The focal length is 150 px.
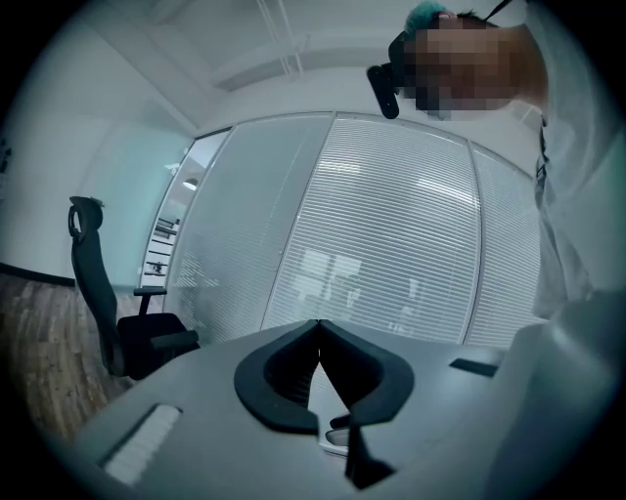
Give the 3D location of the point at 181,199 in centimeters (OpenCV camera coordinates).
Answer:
(-204.0, -76.5, 173.8)

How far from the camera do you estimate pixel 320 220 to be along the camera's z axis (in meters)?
0.820

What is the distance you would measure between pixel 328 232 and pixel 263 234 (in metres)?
0.406

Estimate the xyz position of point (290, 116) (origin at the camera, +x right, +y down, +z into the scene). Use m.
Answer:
(-0.237, -1.266, 1.110)

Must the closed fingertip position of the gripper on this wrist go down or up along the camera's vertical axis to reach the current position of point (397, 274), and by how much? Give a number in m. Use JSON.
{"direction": "down", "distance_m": 0.072}

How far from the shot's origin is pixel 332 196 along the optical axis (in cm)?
83.3

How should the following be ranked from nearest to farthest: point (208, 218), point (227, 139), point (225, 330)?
point (225, 330), point (208, 218), point (227, 139)

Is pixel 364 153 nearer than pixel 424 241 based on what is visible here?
No

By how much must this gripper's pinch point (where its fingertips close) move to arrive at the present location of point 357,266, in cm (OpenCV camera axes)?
(20.5, 3.0, 61.1)

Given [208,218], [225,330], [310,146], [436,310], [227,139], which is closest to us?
[436,310]

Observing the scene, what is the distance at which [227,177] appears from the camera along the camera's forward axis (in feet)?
3.648

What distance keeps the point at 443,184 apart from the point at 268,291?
124.1cm

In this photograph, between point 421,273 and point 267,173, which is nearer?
point 421,273

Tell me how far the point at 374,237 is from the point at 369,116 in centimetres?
102.9

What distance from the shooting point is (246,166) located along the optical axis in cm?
107.7

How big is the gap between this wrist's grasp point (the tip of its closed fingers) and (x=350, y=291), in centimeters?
63.6

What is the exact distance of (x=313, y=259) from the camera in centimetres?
78.3

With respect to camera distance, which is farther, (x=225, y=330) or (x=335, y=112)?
(x=335, y=112)

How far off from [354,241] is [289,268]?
1.252 feet

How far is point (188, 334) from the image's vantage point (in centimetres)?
55.4

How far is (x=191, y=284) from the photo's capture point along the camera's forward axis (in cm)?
98.2

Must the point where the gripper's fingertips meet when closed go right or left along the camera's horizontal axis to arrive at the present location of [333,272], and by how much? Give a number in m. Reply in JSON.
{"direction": "right", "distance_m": 0.084}

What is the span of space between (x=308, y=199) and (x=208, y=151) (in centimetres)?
205.3

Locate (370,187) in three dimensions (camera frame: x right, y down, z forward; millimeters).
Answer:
(320, -358, 790)

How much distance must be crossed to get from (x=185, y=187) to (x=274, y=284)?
7.975 ft

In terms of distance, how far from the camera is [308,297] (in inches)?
29.41

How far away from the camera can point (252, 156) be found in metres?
1.087
